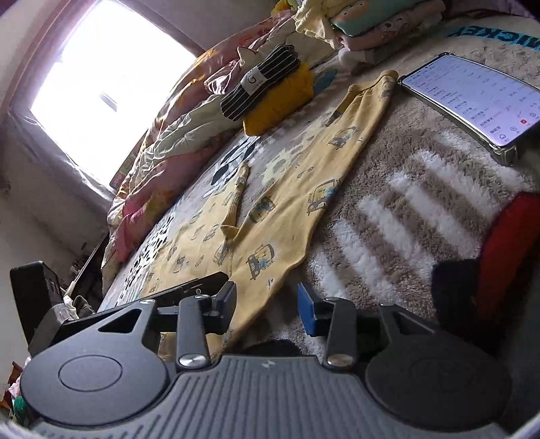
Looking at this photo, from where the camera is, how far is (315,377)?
50 mm

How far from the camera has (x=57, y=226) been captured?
72.36 inches

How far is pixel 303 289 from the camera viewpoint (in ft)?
0.372

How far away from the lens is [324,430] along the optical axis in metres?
0.034

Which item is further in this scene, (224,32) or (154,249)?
(224,32)

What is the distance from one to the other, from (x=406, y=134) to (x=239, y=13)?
192.2 centimetres

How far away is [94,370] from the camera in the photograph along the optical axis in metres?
0.043

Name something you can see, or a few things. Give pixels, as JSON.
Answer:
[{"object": "lit phone", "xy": [473, 101]}]

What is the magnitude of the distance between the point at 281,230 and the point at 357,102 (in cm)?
17.3

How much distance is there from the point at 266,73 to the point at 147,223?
30.82 inches

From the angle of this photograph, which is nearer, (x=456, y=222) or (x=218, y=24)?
(x=456, y=222)

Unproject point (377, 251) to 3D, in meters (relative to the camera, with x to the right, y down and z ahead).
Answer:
(0.060, 0.013, 0.125)

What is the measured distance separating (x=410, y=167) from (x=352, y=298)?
0.090m

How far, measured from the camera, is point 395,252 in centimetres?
11.6

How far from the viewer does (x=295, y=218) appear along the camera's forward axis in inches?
7.65

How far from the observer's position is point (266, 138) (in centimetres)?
45.0

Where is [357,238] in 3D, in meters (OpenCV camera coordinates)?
(0.054, 0.007, 0.142)

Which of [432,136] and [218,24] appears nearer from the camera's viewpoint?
[432,136]
